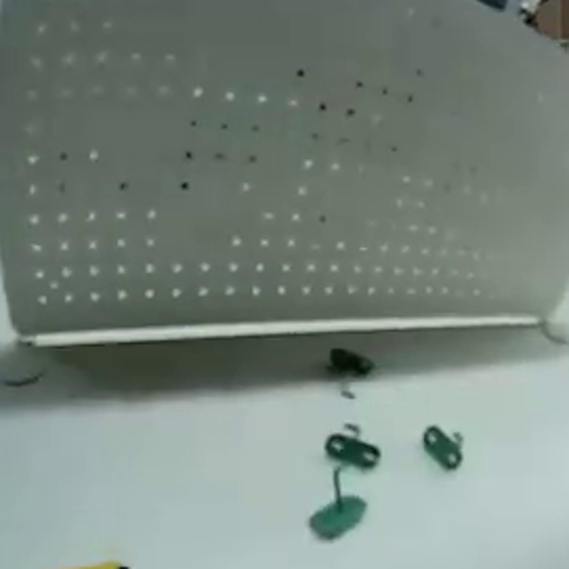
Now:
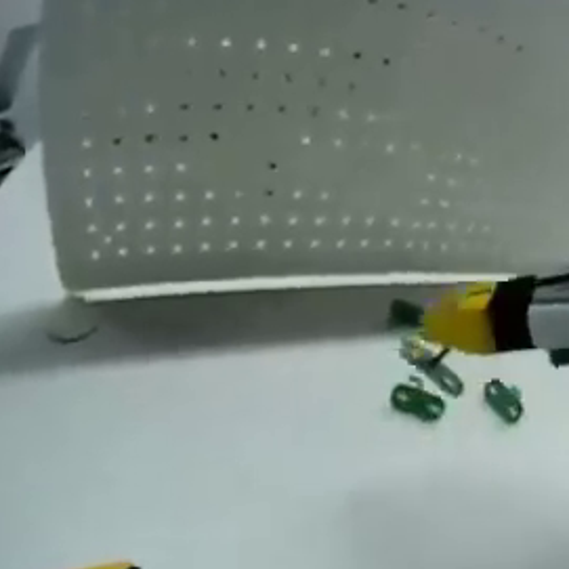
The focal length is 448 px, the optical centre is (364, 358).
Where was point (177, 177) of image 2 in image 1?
[127, 225]
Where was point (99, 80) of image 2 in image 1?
[47, 128]
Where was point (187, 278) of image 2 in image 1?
[132, 324]
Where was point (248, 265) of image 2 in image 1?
[199, 312]
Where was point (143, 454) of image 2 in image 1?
[84, 499]
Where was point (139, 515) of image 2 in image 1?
[79, 558]
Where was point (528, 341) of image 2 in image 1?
moved
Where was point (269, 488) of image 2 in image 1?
[203, 535]
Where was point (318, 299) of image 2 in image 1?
[259, 346]
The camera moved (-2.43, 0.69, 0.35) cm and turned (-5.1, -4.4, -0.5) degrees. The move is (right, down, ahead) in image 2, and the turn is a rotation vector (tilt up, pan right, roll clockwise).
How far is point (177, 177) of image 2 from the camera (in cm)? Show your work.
Match in image 1: (127, 225)
Lens distortion: too large to triangulate
Estimated depth ≈ 31.9 cm
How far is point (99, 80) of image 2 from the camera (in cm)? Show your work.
Match in image 1: (47, 128)
Lens distortion: too large to triangulate
Estimated depth ≈ 23.5 cm
